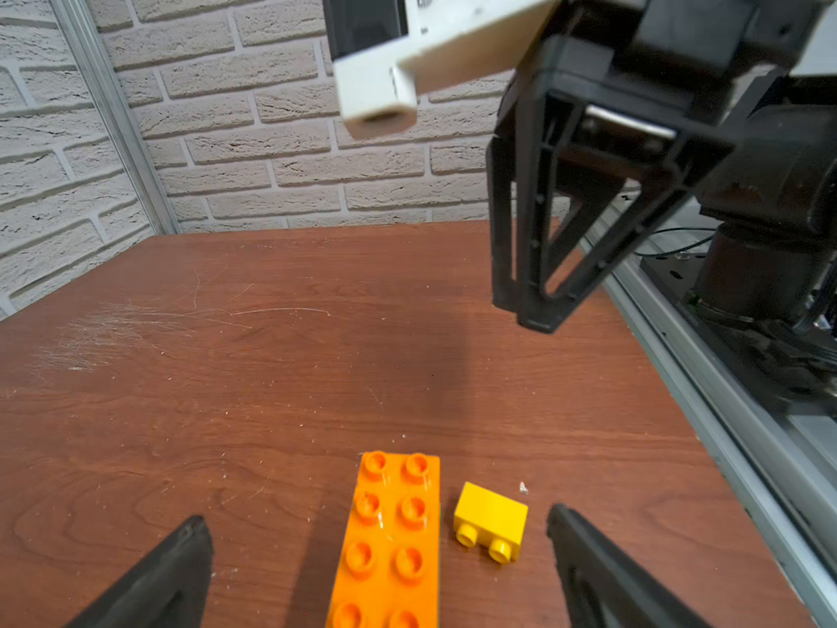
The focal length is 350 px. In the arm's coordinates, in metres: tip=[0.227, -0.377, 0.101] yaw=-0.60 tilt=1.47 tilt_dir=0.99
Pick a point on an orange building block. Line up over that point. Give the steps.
Orange building block: at (387, 572)
Spot straight below the gripper: (395, 568)
Error right in the picture ≈ -0.003 m
Error up in the picture ≈ 0.001 m
Picture right, in the arm's axes = (cos(yaw), sin(yaw)) = (cos(-0.60), sin(-0.60)) = (0.825, -0.565)
Picture up, in the arm's axes = (-sin(yaw), cos(yaw)) = (0.565, 0.825)
Move = error right × picture right + error up × picture up = -0.003 × (0.825, -0.565) + 0.001 × (0.565, 0.825) = (-0.002, 0.003) m
Goal = tip + move = (0.227, -0.377) + (-0.002, 0.003) = (0.225, -0.374) m
Distance to move = √((-0.002)² + 0.003²) = 0.004 m
Lined up to begin with (within 0.02 m)? 0.004 < 0.02, so yes
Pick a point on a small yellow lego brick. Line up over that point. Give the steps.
Small yellow lego brick: at (491, 517)
Spot straight below the gripper: (395, 568)
Error right in the picture ≈ 0.040 m
Error up in the picture ≈ 0.042 m
Picture right, in the arm's axes = (cos(yaw), sin(yaw)) = (cos(-0.60), sin(-0.60)) = (0.825, -0.565)
Picture up, in the arm's axes = (-sin(yaw), cos(yaw)) = (0.565, 0.825)
Move = error right × picture right + error up × picture up = 0.040 × (0.825, -0.565) + 0.042 × (0.565, 0.825) = (0.057, 0.012) m
Goal = tip + move = (0.227, -0.377) + (0.057, 0.012) = (0.284, -0.365) m
Distance to move = √(0.057² + 0.012²) = 0.058 m
Lined up to begin with (within 0.02 m)? 0.058 ≥ 0.02, so no
